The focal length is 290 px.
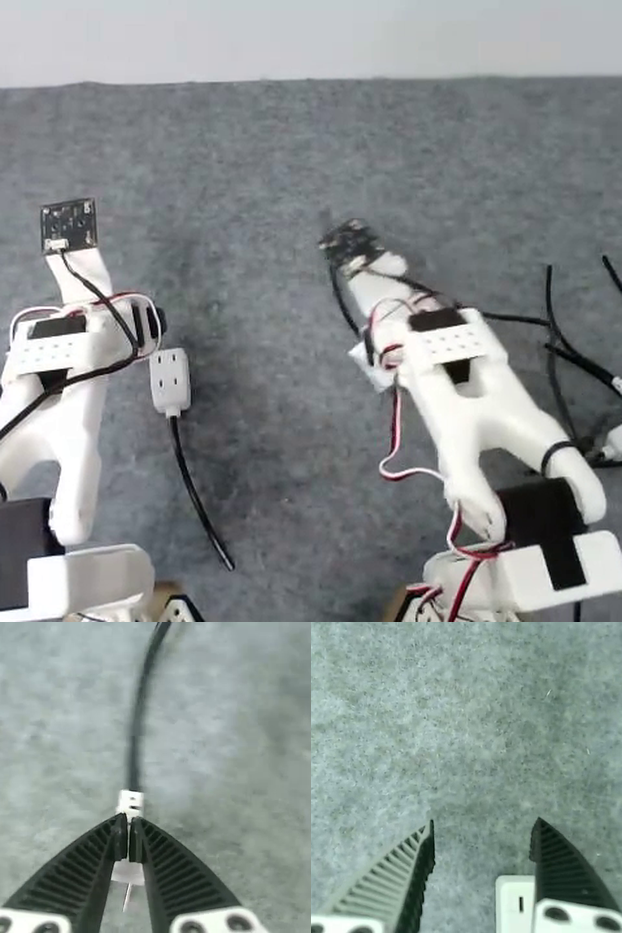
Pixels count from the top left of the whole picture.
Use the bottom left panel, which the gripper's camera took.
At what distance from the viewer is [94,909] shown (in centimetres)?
8.8

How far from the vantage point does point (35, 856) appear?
5.14 inches

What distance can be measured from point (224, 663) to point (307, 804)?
83mm

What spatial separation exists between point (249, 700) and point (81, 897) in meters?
0.113

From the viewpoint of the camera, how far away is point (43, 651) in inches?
4.75

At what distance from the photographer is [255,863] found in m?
0.154

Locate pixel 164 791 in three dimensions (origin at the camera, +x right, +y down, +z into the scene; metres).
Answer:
(0.004, 0.007, 0.139)

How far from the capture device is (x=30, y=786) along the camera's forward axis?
12.6 centimetres

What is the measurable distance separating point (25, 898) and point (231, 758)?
0.105 meters

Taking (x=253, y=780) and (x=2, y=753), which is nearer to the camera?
(x=2, y=753)

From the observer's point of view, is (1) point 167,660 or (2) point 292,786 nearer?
(1) point 167,660

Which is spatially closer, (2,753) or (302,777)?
(2,753)

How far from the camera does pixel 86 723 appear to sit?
12.8 centimetres

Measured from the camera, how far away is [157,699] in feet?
0.437

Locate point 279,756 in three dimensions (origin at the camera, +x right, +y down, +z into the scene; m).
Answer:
(0.061, -0.011, 0.149)

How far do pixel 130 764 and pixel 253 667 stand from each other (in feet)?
0.244

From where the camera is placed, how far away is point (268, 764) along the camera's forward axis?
148 millimetres
